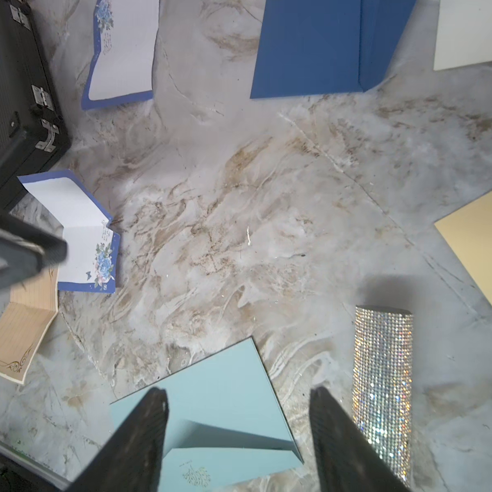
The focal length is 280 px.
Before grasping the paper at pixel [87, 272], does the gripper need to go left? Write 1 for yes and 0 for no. 1
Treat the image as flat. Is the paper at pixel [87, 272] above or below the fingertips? above
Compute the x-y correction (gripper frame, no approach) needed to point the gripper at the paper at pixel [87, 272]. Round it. 20 centimeters to the left, 11 centimeters down
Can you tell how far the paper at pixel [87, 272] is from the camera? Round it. ~37 centimeters
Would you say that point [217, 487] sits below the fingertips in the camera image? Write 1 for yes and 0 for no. 1
